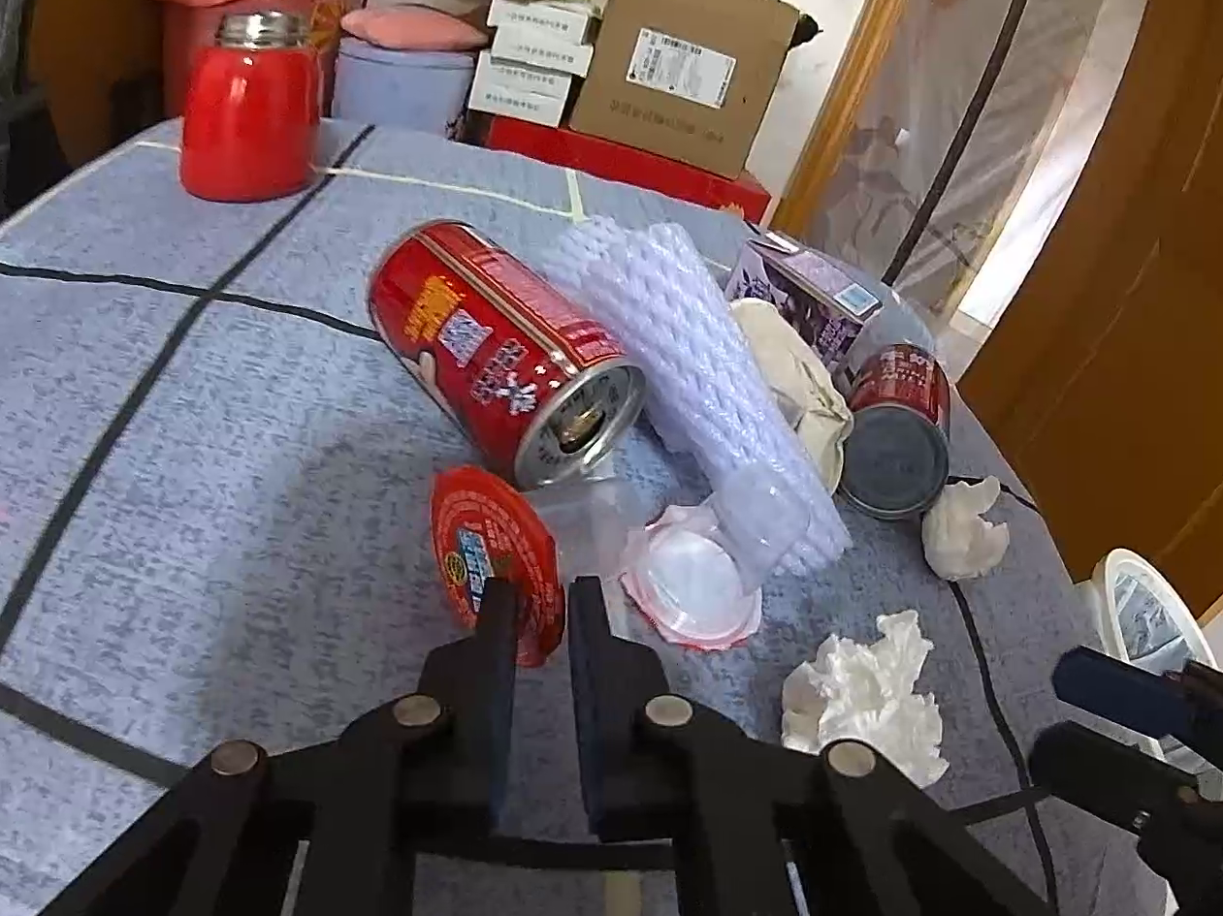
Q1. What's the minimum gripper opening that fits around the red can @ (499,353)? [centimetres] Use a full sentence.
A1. In reality, the red can @ (499,353) is 4.8 centimetres wide.

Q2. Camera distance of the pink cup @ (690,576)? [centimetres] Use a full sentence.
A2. From the viewpoint of this photo, the pink cup @ (690,576) is 17.1 centimetres away.

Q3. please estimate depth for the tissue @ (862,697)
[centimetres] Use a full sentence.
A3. From the viewpoint of this photo, the tissue @ (862,697) is 11.6 centimetres away.

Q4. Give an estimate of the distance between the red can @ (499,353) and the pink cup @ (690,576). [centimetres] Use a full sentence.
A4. The estimated distance from the pink cup @ (690,576) to the red can @ (499,353) is 8.5 centimetres.

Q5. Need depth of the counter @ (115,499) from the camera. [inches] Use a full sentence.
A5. The distance between the lens and the counter @ (115,499) is 5.2 inches.

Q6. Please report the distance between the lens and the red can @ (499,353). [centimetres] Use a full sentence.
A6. Seen from the camera, the red can @ (499,353) lies at a depth of 15.8 centimetres.

